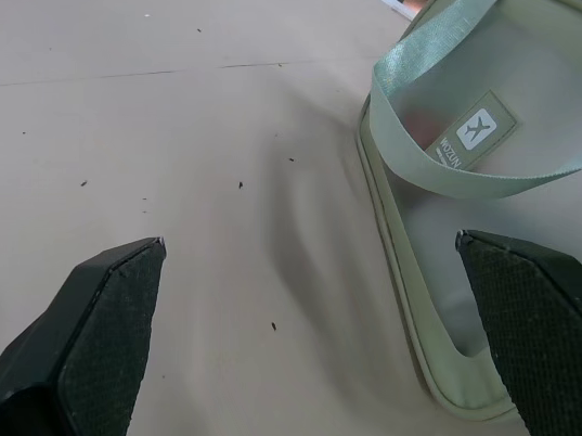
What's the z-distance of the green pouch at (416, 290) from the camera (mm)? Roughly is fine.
From the lens, the green pouch at (416, 290) is about 229 mm away.
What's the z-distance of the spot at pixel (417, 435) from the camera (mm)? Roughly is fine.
From the lens, the spot at pixel (417, 435) is about 176 mm away.
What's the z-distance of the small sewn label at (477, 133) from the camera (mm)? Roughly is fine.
From the lens, the small sewn label at (477, 133) is about 239 mm away.
